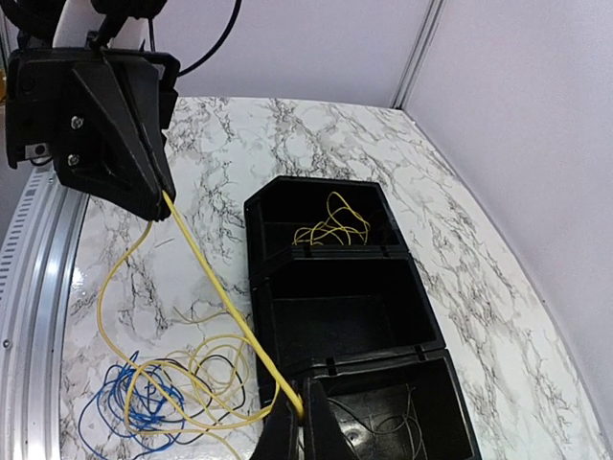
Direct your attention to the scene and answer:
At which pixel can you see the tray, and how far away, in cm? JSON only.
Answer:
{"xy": [330, 251], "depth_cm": 34.3}

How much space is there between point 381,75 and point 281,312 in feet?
2.391

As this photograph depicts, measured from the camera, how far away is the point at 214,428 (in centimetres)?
26.7

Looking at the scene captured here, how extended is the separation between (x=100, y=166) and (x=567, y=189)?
631 mm

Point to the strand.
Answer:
(215, 278)

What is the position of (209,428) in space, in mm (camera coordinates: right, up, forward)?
(-84, -191, 266)

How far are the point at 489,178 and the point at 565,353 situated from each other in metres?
0.379

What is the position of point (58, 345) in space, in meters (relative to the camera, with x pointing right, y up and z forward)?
(-0.261, -0.129, 0.279)

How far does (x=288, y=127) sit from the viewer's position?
2.115 ft

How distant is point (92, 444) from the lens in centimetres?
22.3

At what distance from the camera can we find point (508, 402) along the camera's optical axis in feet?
1.083

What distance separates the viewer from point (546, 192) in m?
0.477

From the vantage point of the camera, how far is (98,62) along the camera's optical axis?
0.118 metres

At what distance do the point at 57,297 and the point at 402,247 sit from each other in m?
0.412

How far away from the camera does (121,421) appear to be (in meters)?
0.248

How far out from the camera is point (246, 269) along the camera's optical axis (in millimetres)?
400

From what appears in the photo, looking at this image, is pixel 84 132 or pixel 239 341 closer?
pixel 84 132

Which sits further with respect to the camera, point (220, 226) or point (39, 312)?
point (220, 226)

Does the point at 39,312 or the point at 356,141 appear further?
the point at 356,141
